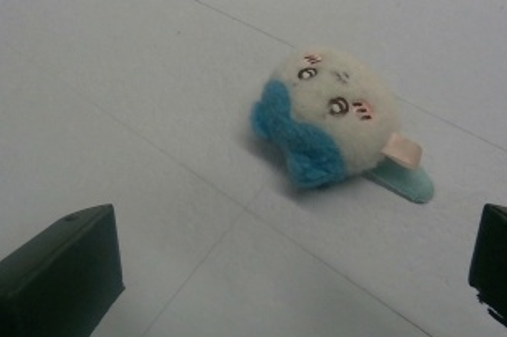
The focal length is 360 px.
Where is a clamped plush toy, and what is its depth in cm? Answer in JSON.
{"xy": [326, 114], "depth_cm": 14.1}
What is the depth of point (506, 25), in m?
0.193
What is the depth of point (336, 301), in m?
0.143
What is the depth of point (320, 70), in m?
0.147
